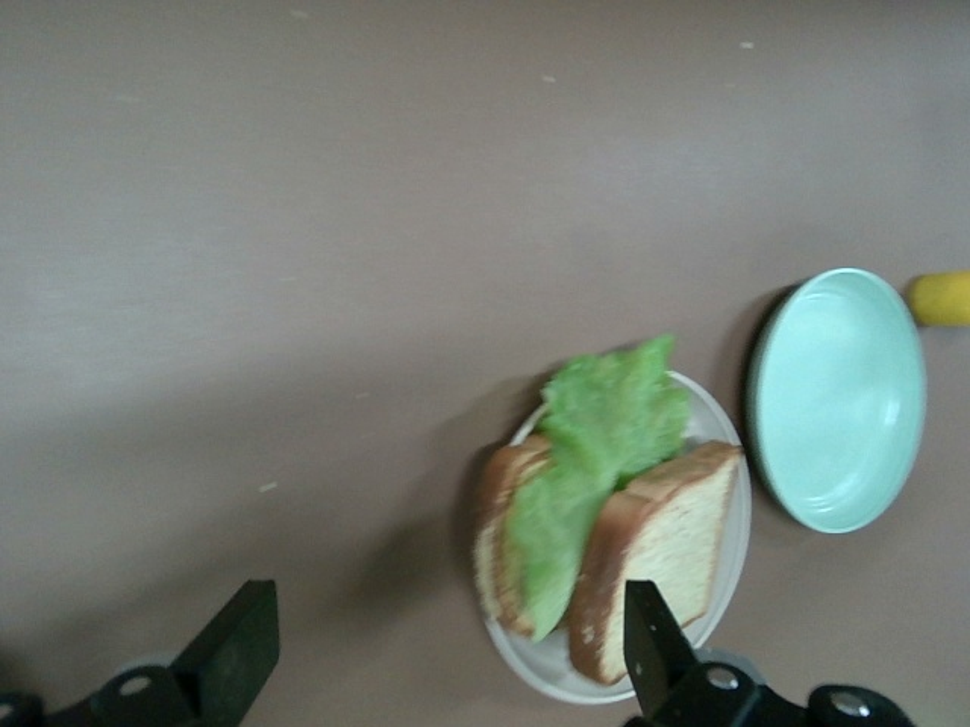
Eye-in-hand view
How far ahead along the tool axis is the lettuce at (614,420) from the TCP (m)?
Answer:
0.151 metres
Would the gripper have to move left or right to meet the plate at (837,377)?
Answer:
right
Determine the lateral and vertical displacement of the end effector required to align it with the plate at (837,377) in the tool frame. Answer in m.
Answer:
right: 0.288 metres; up: 0.029 metres
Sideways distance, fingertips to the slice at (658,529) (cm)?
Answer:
right: 9.6 centimetres
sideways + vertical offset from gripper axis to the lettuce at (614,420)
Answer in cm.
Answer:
right: 7.6 centimetres; up: 2.2 centimetres
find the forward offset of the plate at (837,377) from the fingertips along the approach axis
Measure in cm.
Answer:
30.7 centimetres
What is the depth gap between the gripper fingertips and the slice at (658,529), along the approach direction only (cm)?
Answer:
13.3 centimetres
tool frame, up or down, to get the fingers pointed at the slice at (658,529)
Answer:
down
